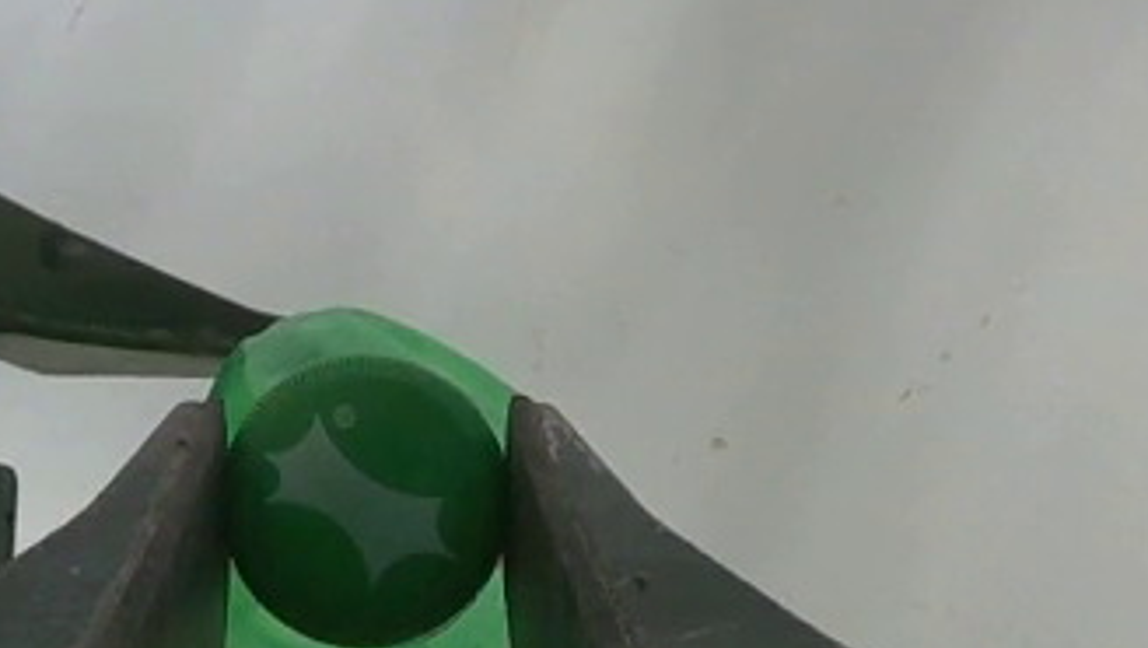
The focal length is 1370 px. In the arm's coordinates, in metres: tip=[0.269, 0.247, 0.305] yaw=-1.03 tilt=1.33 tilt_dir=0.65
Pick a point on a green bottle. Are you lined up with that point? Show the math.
Green bottle: pixel (369, 429)
Where the gripper would land if lowered vertically: (368, 436)
Gap right in the image ≈ 0.004 m
Gap up in the image ≈ -0.003 m
Image right, in the arm's axes = (cos(yaw), sin(yaw)) = (cos(-1.03), sin(-1.03)) = (0.515, -0.857)
Image up, in the arm's axes = (-sin(yaw), cos(yaw)) = (0.857, 0.515)
Move = gap right · image right + gap up · image up = 0.004 · (0.515, -0.857) + (-0.003) · (0.857, 0.515) = (-0.001, -0.005) m
Goal = tip + move = (0.269, 0.247) + (-0.001, -0.005) = (0.268, 0.242) m
Length of the move = √((-0.001)² + (-0.005)²) = 0.005 m
Lined up (within 0.02 m)? 0.005 < 0.02, so yes
